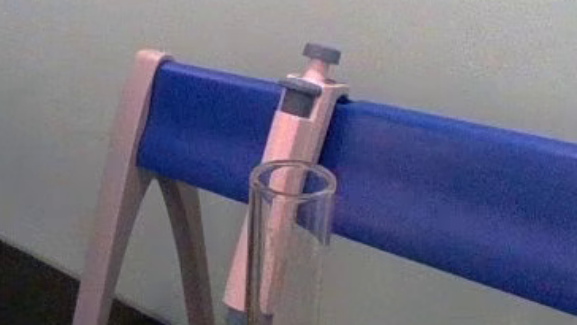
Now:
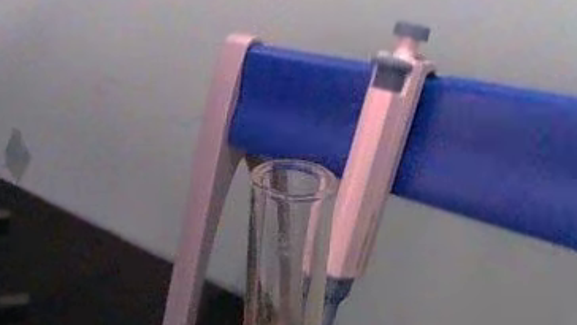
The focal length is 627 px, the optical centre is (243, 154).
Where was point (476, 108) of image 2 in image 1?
[385, 134]
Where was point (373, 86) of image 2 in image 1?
[281, 109]
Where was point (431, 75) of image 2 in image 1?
[343, 99]
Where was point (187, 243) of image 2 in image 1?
[91, 270]
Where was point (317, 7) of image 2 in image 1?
[235, 22]
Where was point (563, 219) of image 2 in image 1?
[470, 251]
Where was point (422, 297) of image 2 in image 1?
[340, 322]
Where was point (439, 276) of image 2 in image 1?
[357, 301]
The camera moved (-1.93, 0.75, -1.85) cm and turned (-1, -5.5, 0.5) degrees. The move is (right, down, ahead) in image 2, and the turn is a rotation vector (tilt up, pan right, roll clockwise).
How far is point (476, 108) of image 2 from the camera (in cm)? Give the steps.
Match in image 1: (385, 134)
Lens distortion: small
With the camera's turn undone = (385, 134) rotated by (1, 5.5, -0.5) degrees = (450, 121)
Disparity in x = 450 - 476 = -26 px
Pixels from centre = 450 - 243 = 207 px
Depth = (focal length · move right - pixels from centre · move ahead) / disparity = (627 · (-1.93) - 207 · (-1.85)) / (-26) = (-1210.11 - (-382.95)) / (-26) = -827.16 / (-26) = 31.8 cm
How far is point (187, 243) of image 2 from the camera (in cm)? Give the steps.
Match in image 1: (91, 270)
Lens distortion: small
With the camera's turn undone = (91, 270) rotated by (1, 5.5, -0.5) degrees = (155, 258)
Disparity in x = 155 - 187 = -32 px
Pixels from centre = 155 - 243 = -88 px
Depth = (focal length · move right - pixels from centre · move ahead) / disparity = (627 · (-1.93) - (-88) · (-1.85)) / (-32) = (-1210.11 - 162.8) / (-32) = -1372.91 / (-32) = 42.9 cm
